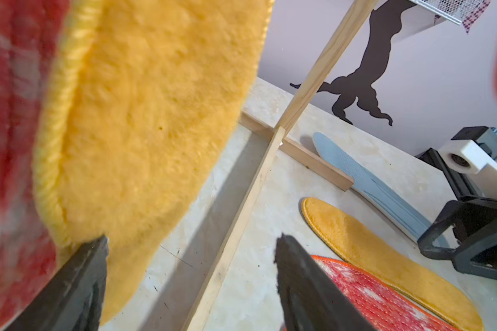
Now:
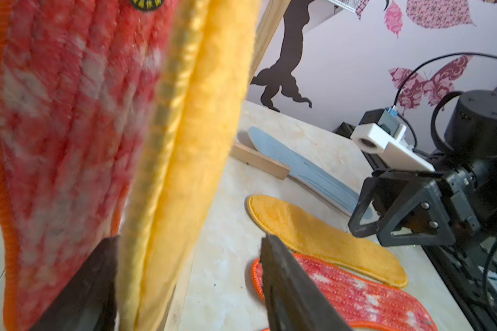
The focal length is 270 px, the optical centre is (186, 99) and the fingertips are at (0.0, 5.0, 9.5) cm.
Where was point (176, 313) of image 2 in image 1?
[221, 273]
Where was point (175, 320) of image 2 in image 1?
[220, 278]
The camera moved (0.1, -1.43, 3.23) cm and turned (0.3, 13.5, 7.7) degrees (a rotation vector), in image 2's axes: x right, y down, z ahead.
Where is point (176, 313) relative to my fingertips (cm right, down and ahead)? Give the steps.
Same point in image 1: (221, 273)
Lens distortion: small
With the camera's turn undone = (221, 273) rotated by (-0.3, -13.5, -7.7) degrees = (180, 271)
Parallax in y = 271 - 313 = -42 px
Pixels from centre = 271 - 99 = 172 px
Depth = (focal length * move down - pixels from centre * move ahead) / parallax = (270 * (-1.43) - 172 * 3.23) / (-42) = (-386.1 - 555.56) / (-42) = -941.66 / (-42) = 22.4 cm
Right of the camera ≈ -0.9 cm
Down from the camera ≈ 16.7 cm
From the fingertips = (right, down, depth) - fingertips = (-0.9, 16.7, 22.4) - (0.0, 5.0, 9.5) = (-0.9, 11.7, 12.9) cm
Is that point where the fingertips would close? no
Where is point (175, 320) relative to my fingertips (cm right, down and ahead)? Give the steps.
Same point in image 1: (220, 278)
Lens distortion: small
With the camera's turn undone = (220, 278) rotated by (-0.3, -13.5, -7.7) degrees = (180, 276)
Parallax in y = 276 - 320 = -44 px
Pixels from centre = 276 - 99 = 177 px
Depth = (focal length * move down - pixels from centre * move ahead) / parallax = (270 * (-1.43) - 177 * 3.23) / (-44) = (-386.1 - 571.71) / (-44) = -957.81 / (-44) = 21.8 cm
Right of the camera ≈ -0.9 cm
Down from the camera ≈ 16.8 cm
From the fingertips = (right, down, depth) - fingertips = (-0.9, 16.8, 21.8) - (0.0, 5.0, 9.5) = (-0.9, 11.8, 12.3) cm
Is that point where the fingertips would close? no
